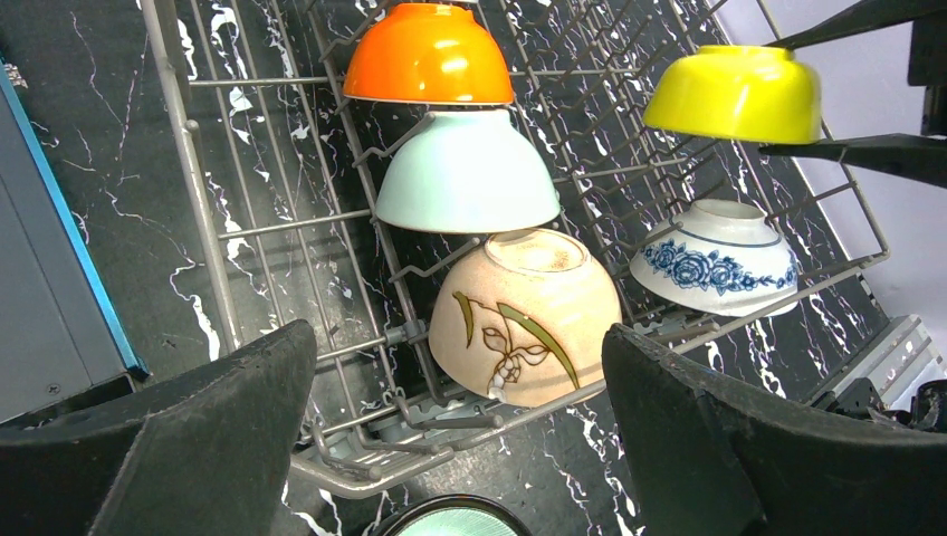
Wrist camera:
> gap between jaw tips and the yellow bowl at <735, 92>, in millimetres? A rough figure will do. Digits only.
247
> distance from fingertips to the orange bowl at <429, 60>, in millimetres? A rough figure will do. Digits only.
201
> what's the side-to-side gap from the fingers to the patterned bowl at <718, 265>
Use millimetres. A rough figure will do.
171 right
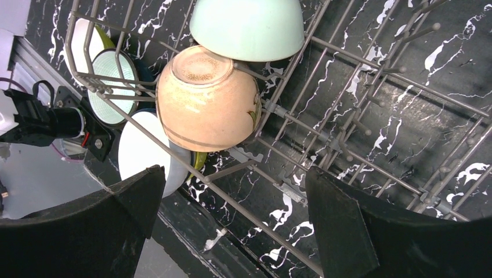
> gap between jaw tips and the tan bowl at <207, 101>, in millimetres? A rough figure will do. Digits only.
95
> distance from fingertips to the mint green bowl at <250, 30>, in millimetres? A rough figure will do. Digits only.
133
> what's the side-to-side gap from the fingers to the white bowl at <140, 153>
Use millimetres. A rough figure will do.
129 left
